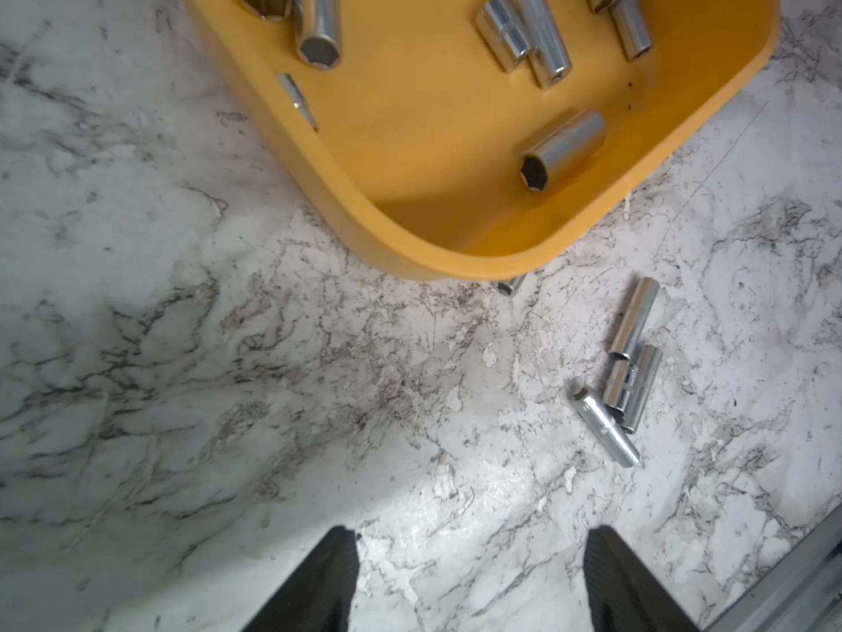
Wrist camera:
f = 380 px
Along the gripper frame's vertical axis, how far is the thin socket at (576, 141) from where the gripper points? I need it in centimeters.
up 8.0 cm
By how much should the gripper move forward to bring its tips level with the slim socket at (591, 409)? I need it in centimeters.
8.4 cm
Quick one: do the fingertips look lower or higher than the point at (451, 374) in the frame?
lower
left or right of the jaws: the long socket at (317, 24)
left
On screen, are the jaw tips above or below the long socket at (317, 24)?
below
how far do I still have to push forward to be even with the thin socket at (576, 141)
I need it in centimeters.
13.0 cm
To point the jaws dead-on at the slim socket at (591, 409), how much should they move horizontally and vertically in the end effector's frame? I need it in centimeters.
right 6.2 cm, down 2.7 cm
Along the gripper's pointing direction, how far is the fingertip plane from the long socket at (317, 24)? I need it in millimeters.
100 mm
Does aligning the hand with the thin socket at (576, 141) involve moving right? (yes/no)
yes
